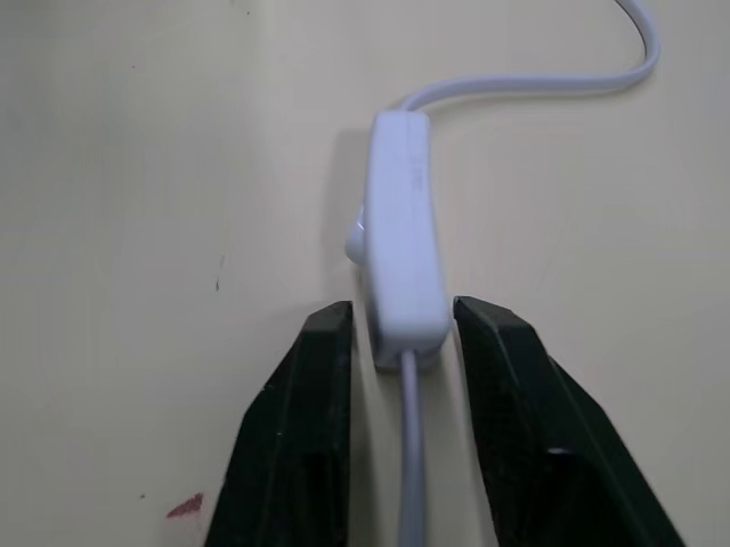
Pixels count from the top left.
1. What's the 3D distance the surface at [272, 247] to the surface at [235, 260] (cm)?
1.0cm
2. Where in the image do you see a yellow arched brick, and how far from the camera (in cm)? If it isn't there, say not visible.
not visible
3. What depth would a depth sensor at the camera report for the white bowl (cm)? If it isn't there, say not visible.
not visible
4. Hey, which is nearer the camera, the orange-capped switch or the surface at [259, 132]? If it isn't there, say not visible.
not visible
5. Where in the image do you see a switch, and how far from the camera (in cm)? If it isn't there, say not visible.
[402, 244], 9.0cm
